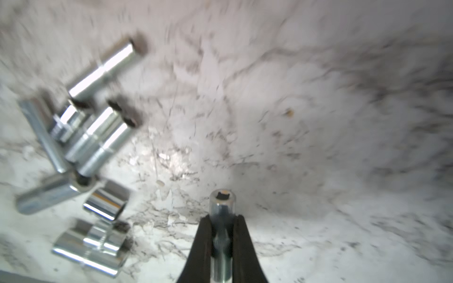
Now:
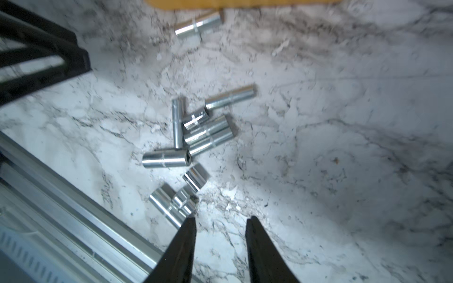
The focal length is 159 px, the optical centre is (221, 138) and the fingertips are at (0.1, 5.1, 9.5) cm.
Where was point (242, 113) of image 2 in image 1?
[138, 87]
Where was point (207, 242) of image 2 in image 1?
[161, 269]
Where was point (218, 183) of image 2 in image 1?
[145, 196]
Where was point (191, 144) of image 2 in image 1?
[78, 159]
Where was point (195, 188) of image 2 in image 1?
[106, 218]
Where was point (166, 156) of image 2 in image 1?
[46, 190]
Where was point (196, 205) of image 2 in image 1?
[128, 233]
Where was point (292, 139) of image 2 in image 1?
[222, 103]
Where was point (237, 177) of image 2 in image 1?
[167, 180]
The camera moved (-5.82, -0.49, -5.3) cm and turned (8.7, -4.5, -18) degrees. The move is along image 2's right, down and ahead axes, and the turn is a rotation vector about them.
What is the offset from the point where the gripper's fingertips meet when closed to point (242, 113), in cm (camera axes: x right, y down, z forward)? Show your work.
Match in image 1: (138, 87)
Lens distortion: small
Without the rotation = (138, 87) rotated by (-8.7, 4.5, 18) degrees = (171, 94)
Shift in x = 171 - 242 = -71 px
Pixels from centre = 171 - 221 = -50 px
Depth = (focal length * move right - pixels from centre * move ahead) / shift = (159 * (-5.82) - (-50) * (-5.3)) / (-71) = (-925.38 - 265) / (-71) = -1190.38 / (-71) = 16.8 cm
Right of the camera: about 2.2 cm
Down from the camera: about -2.4 cm
Offset = (right, down, depth) - fingertips = (2.2, -2.4, 16.8) - (0.1, 5.1, 9.5) = (2.1, -7.5, 7.3) cm
Is that point where the fingertips would close? no
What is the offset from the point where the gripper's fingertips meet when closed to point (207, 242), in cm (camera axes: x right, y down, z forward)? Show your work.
Match in image 1: (161, 269)
Lens distortion: small
Without the rotation = (161, 269) rotated by (-8.7, 4.5, 18) degrees = (123, 281)
Shift in x = 123 - 207 = -84 px
Pixels from centre = 123 - 221 = -98 px
Depth = (focal length * move right - pixels from centre * move ahead) / shift = (159 * (-5.82) - (-98) * (-5.3)) / (-84) = (-925.38 - 519.4) / (-84) = -1444.78 / (-84) = 17.2 cm
Right of the camera: about -1.5 cm
Down from the camera: about 10.6 cm
Offset = (right, down, depth) - fingertips = (-1.5, 10.6, 17.2) - (0.1, 5.1, 9.5) = (-1.6, 5.5, 7.7) cm
Is that point where the fingertips would close? no
